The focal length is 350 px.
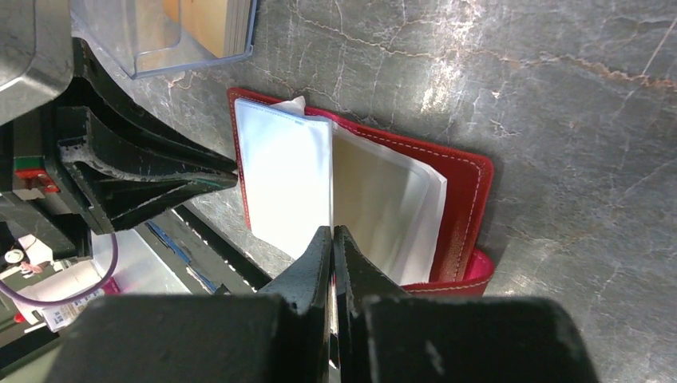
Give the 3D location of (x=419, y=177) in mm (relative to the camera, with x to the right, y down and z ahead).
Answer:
(34, -6, 144)

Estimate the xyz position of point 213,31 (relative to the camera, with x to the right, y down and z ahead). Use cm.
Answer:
(-6.2, -8.1, 17.2)

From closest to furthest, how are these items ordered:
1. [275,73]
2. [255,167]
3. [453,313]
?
[453,313] < [275,73] < [255,167]

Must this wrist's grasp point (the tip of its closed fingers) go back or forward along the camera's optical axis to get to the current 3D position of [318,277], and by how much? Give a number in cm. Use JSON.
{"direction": "back", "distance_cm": 6.2}

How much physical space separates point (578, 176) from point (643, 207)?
1.9cm

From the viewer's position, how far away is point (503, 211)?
0.131m

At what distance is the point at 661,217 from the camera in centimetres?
10.1

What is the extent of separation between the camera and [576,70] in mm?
100

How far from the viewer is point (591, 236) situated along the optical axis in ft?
0.376

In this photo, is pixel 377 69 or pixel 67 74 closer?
pixel 67 74

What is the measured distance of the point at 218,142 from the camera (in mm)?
249

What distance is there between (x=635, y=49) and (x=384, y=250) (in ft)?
0.393

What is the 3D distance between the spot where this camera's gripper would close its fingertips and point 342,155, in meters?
0.040

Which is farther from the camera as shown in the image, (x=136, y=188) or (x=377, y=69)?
(x=136, y=188)

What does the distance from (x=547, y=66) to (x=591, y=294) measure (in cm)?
8.1

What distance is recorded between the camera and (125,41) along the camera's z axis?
27.8cm

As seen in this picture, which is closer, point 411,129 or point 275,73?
point 411,129

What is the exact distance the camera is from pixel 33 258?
1.199m

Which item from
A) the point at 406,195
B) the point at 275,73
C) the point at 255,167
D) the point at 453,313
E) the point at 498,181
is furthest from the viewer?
the point at 255,167

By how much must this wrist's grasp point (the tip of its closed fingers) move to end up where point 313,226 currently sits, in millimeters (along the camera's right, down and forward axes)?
(-12, 2, 47)

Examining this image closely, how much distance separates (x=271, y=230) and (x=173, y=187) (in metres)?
0.065

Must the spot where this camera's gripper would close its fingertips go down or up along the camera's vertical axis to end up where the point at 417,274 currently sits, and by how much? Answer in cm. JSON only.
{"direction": "down", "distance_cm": 2.2}

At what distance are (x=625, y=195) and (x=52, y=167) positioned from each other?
7.57 inches

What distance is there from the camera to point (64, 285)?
82.8cm

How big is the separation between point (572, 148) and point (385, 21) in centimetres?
8.0

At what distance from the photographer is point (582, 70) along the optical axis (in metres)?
0.099

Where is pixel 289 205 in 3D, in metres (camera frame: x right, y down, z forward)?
(-0.028, 0.007, 0.203)
